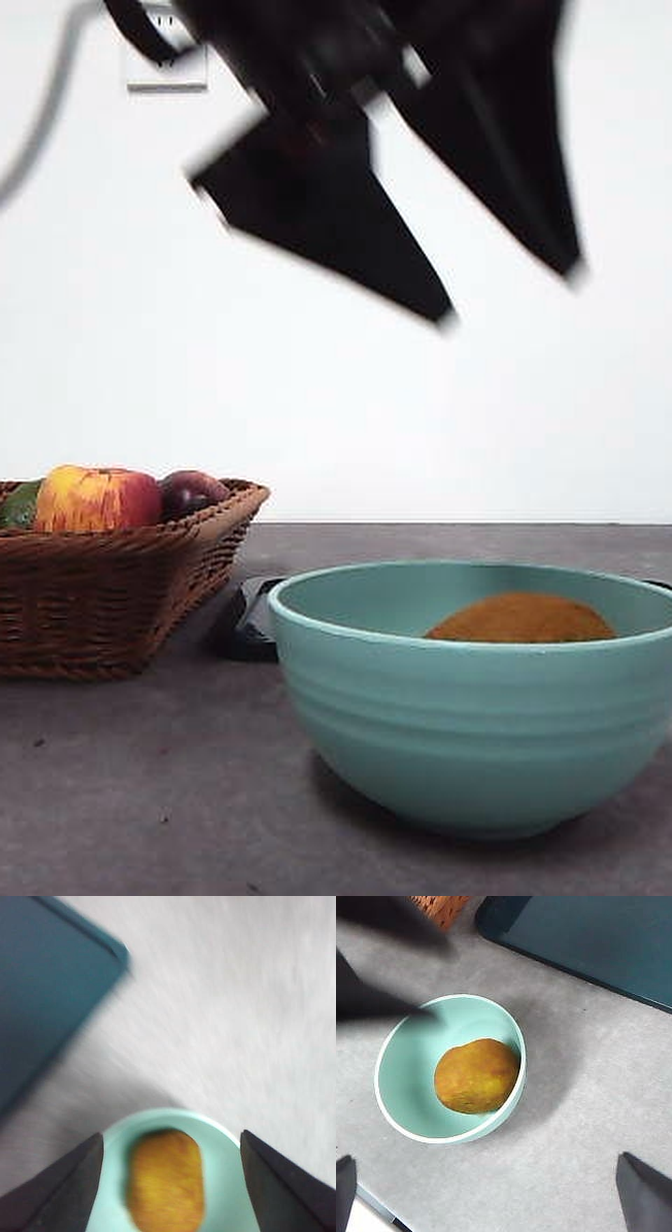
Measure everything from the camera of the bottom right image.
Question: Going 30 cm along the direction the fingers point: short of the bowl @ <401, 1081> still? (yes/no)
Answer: No

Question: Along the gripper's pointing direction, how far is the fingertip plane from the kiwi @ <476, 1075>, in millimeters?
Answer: Looks like 211 mm.

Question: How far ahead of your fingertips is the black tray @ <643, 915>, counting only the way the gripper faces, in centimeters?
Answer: About 32.0 cm.

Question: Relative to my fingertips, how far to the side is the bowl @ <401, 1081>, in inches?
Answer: Approximately 2.8 in left.

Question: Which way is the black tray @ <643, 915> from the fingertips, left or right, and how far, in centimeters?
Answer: 13.7 cm right.

